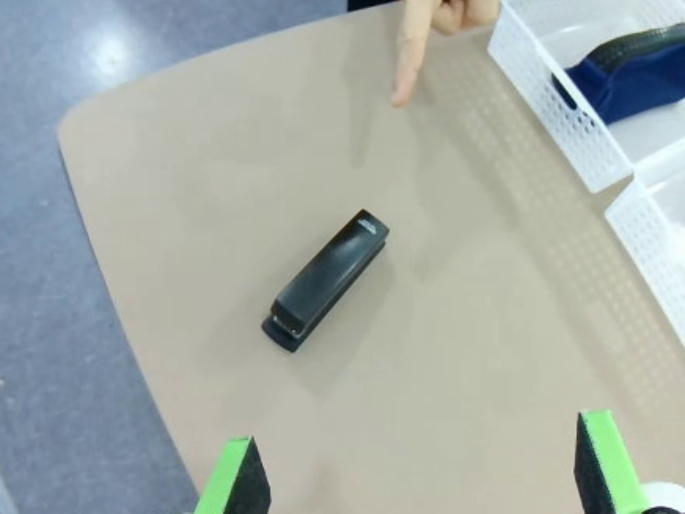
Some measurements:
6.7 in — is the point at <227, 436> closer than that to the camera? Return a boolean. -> false
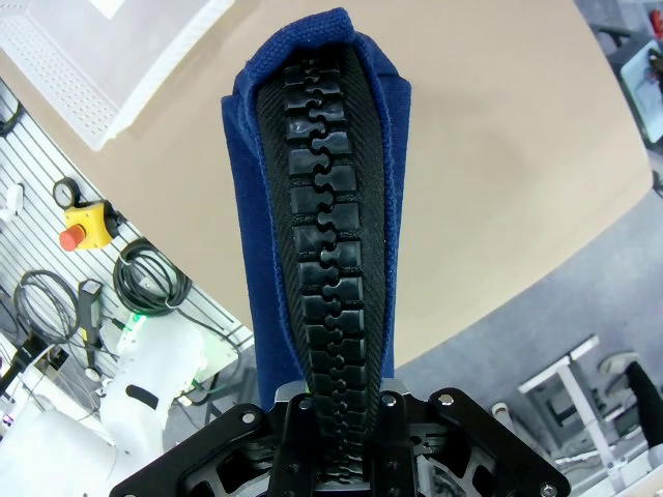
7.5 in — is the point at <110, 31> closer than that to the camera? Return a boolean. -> false
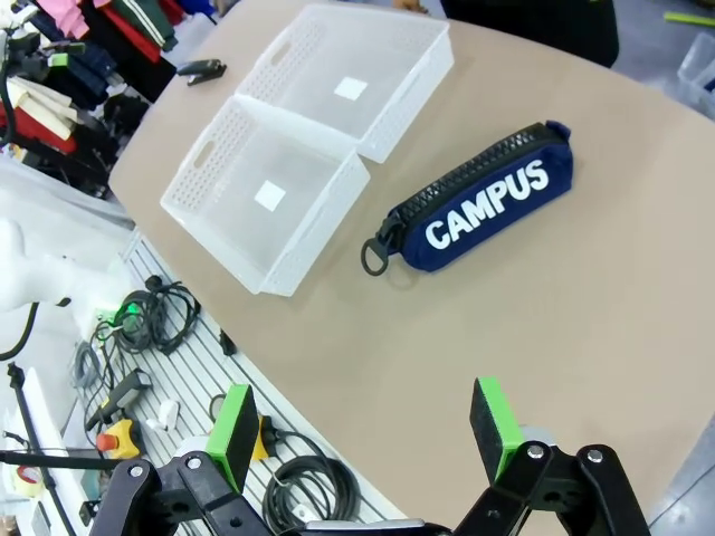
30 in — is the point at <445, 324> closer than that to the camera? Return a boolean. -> true
